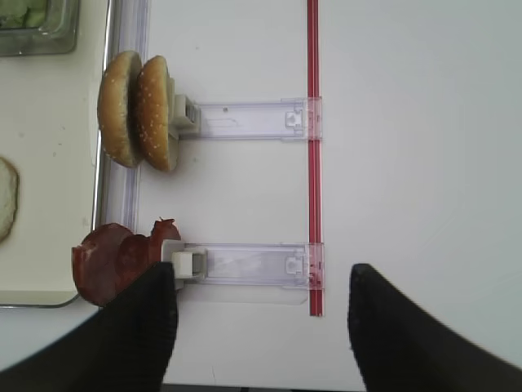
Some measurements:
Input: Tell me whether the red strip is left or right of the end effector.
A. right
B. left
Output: A
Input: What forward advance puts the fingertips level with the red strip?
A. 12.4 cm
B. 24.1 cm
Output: B
